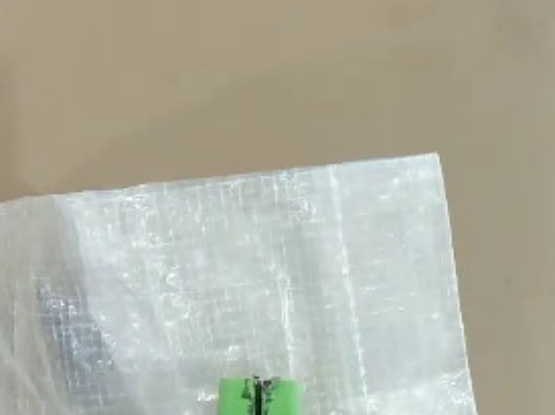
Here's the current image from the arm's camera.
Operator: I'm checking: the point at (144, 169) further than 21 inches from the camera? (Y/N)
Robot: N
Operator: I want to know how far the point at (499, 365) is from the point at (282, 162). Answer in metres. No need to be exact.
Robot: ~0.29 metres
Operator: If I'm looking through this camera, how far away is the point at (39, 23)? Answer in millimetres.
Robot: ~336 millimetres
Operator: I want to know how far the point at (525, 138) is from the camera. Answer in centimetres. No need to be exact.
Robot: ~58 centimetres
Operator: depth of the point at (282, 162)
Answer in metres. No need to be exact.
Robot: ~0.43 metres
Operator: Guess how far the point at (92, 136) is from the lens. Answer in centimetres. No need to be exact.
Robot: ~36 centimetres
